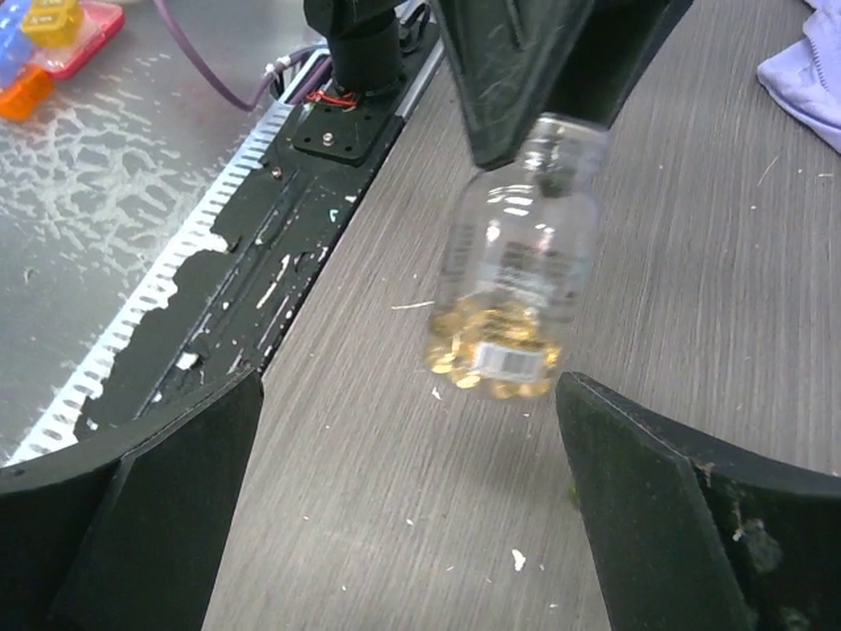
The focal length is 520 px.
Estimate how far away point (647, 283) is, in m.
0.357
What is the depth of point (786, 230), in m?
0.369
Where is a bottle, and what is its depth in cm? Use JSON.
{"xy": [523, 235], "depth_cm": 16.3}
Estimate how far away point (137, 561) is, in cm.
8.7
